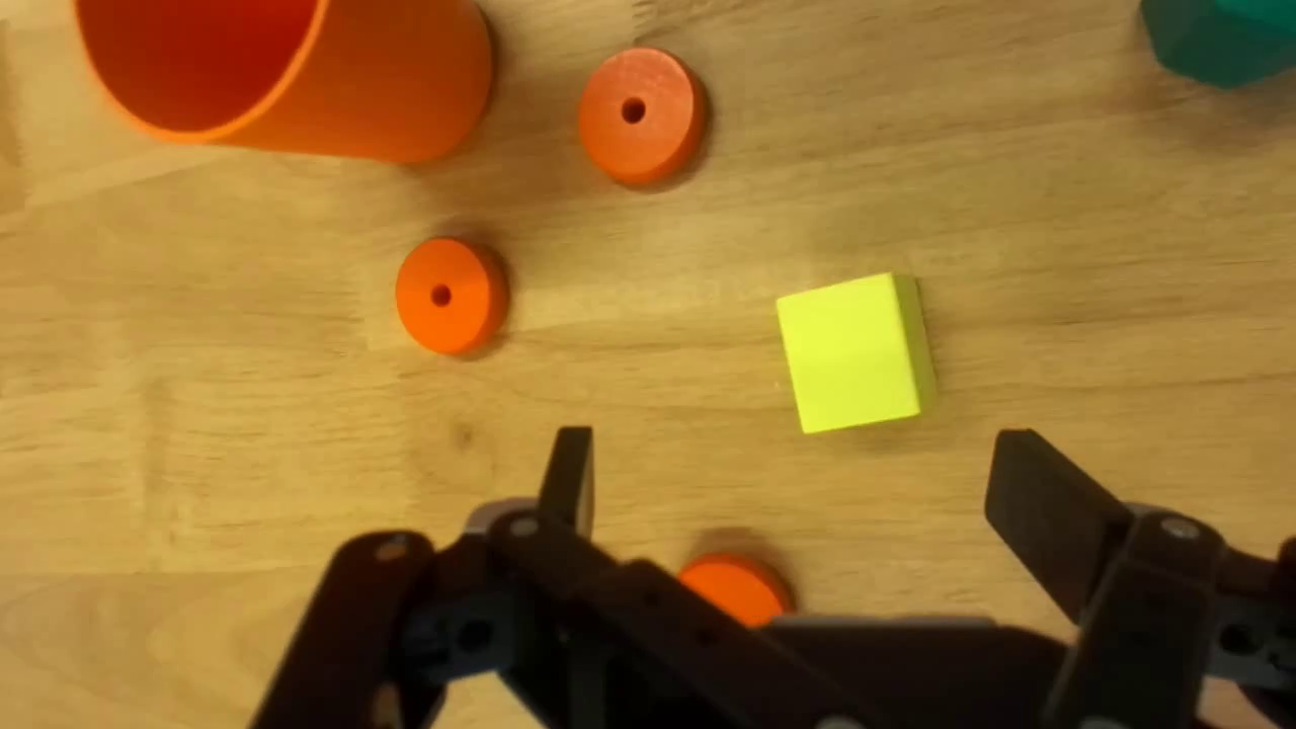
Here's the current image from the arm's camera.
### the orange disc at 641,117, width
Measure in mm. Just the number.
36

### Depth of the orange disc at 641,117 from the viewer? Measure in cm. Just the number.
21

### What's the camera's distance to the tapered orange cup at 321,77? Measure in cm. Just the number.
16

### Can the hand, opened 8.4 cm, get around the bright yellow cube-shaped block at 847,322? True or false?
True.

